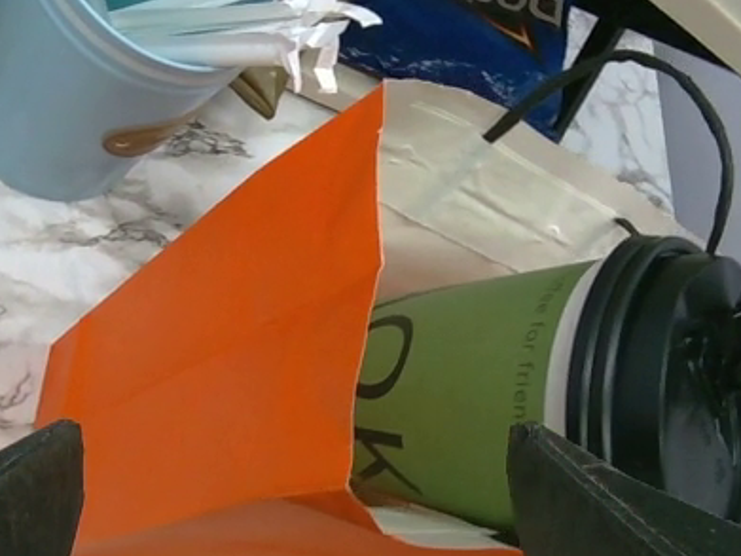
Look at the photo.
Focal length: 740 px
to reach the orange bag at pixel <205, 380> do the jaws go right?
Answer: No
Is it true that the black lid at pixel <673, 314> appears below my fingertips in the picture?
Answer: No
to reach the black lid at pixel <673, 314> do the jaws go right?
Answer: Yes
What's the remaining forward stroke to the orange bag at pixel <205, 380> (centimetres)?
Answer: 5.0 centimetres
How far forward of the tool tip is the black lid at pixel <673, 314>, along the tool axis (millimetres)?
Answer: 25 millimetres
